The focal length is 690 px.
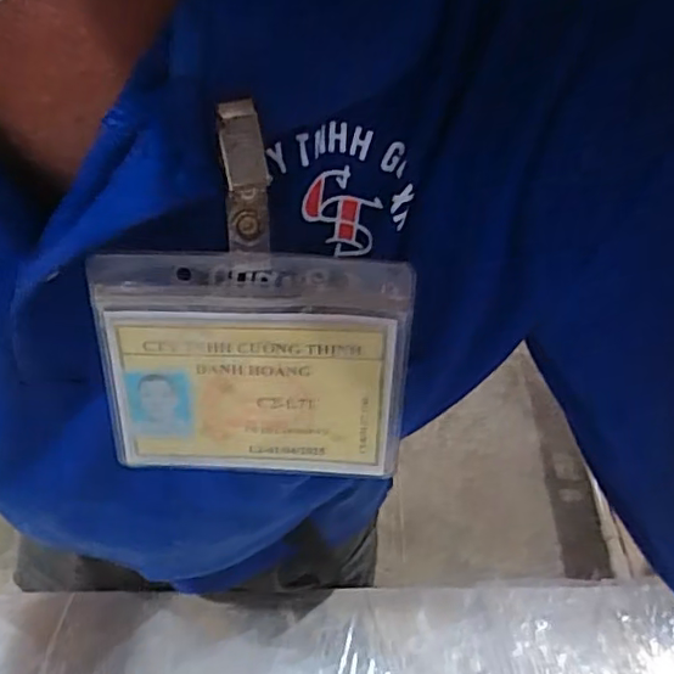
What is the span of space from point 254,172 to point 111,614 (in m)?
0.49

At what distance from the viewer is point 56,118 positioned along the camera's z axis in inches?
7.62

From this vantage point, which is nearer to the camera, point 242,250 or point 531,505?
point 242,250

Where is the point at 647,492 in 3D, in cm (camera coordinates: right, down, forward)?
(10.5, 5.3, 23.4)

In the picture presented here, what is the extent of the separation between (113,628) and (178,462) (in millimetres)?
376

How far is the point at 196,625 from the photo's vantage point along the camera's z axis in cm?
55.1

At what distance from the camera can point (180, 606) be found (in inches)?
22.20

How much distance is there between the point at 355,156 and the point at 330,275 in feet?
0.12

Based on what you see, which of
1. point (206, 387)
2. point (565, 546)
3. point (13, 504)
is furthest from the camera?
point (565, 546)

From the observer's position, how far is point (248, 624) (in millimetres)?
550

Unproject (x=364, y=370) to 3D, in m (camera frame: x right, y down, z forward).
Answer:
(0.009, 0.011, 0.223)

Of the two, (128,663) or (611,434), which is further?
(128,663)

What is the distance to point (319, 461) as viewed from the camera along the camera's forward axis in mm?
243

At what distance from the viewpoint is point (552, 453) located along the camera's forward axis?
1.81 metres

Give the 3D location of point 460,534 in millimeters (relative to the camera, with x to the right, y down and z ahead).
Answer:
(296, 474, 1656)

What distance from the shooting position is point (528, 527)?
165.9 centimetres

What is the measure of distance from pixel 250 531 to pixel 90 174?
0.729ft

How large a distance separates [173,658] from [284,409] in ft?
1.26

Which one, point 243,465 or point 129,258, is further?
point 243,465

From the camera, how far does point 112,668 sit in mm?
519

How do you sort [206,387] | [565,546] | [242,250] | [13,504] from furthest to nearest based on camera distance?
1. [565,546]
2. [13,504]
3. [206,387]
4. [242,250]

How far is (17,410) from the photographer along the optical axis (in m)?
0.30

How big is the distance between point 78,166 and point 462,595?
0.51 meters
